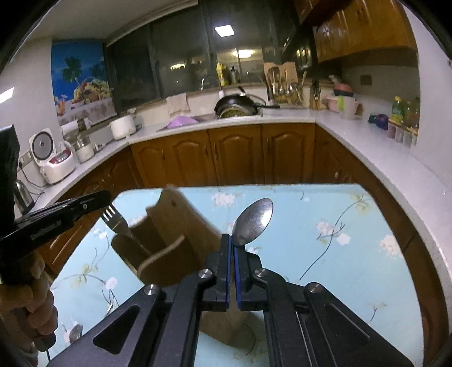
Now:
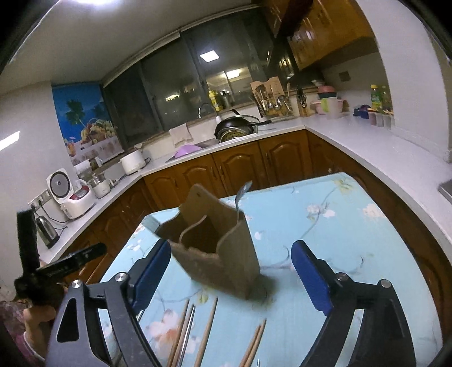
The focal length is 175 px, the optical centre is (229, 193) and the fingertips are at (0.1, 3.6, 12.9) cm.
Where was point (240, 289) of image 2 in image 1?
[222, 330]
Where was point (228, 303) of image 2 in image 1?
[203, 344]
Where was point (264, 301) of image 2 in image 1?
[251, 351]
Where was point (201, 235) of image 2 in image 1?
[175, 257]
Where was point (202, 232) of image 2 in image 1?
[177, 253]
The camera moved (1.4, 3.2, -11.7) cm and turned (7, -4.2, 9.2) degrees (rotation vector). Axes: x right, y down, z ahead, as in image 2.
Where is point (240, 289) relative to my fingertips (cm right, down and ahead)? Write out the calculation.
Same point in image 1: (222, 330)
Lens distortion: too large to triangulate
Depth by eye ~ 24.1 cm
Right of the camera ~ 1.7 cm
Down from the camera ~ 14.8 cm
From the fingertips = (right, down, depth) - fingertips = (1.7, 14.8, 24.1) - (0.1, 3.6, 12.9) = (1.6, 11.2, 11.2) cm
If I closed now, would that point be between the fingertips? no
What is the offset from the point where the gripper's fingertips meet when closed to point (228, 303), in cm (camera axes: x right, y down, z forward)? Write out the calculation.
Same point in image 1: (203, 344)
Lens distortion: too large to triangulate
Depth by eye ~ 25.8 cm
Right of the camera ~ -0.3 cm
Down from the camera ~ 18.9 cm
From the fingertips = (right, down, depth) - fingertips = (-0.3, 18.9, 25.8) - (0.1, 3.6, 12.9) = (-0.4, 15.3, 12.9) cm
If I closed now, would that point be between the fingertips? no
